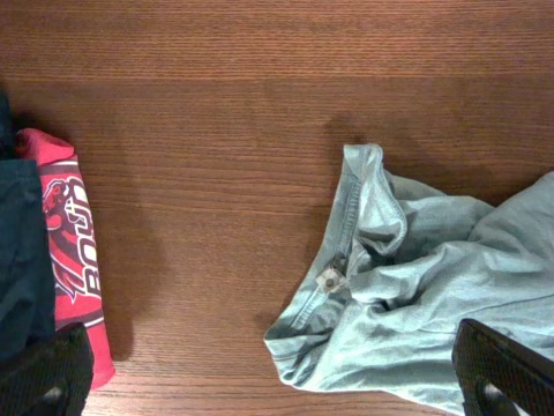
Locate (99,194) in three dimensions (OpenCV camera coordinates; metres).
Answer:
(-0.146, -0.011, 0.308)

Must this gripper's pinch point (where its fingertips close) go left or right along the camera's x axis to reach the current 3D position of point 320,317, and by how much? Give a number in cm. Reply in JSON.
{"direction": "right", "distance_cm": 3.5}

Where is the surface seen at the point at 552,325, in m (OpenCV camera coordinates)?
(0.187, 0.080, 0.253)

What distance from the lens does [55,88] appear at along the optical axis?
30.5 cm

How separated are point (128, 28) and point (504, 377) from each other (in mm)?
328

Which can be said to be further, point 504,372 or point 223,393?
point 223,393

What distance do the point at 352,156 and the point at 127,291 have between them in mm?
213

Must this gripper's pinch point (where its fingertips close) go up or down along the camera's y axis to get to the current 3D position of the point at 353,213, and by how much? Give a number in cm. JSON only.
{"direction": "up", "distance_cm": 3.0}

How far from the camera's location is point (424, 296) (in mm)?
254

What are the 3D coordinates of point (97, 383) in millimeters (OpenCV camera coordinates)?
(-141, 138, 292)

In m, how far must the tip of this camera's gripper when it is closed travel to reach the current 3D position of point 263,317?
0.216

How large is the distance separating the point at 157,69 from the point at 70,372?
0.262m

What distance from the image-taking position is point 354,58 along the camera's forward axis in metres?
0.283

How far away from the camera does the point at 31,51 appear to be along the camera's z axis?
305mm

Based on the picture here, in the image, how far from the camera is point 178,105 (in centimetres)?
29.7

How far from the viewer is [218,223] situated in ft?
0.989

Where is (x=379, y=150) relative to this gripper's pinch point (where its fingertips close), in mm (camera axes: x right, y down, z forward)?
(73, -74, 168)

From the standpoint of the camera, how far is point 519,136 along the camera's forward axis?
0.906ft

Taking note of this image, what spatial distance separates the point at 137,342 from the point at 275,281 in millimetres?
129

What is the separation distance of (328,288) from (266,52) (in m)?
0.187

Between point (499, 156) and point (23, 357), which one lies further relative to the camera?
point (499, 156)

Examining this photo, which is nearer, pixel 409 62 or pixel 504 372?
pixel 504 372

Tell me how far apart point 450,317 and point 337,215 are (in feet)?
0.344

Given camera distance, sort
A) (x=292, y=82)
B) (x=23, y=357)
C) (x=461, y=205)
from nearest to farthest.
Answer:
1. (x=23, y=357)
2. (x=461, y=205)
3. (x=292, y=82)

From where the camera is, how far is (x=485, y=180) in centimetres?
28.0

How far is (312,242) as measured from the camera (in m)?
0.296

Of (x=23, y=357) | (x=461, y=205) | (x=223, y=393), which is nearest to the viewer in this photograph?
(x=23, y=357)
